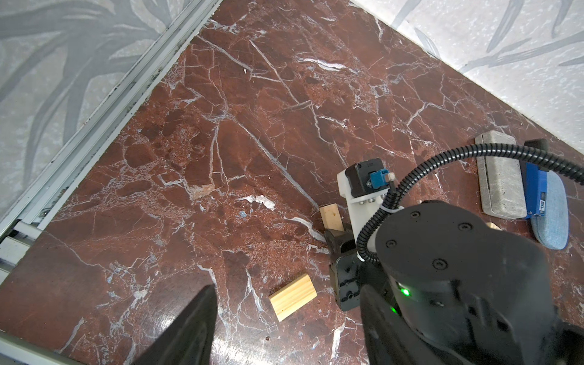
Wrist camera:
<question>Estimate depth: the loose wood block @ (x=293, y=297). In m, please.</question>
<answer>0.276m</answer>
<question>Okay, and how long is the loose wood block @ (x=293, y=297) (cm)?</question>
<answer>6.1cm</answer>
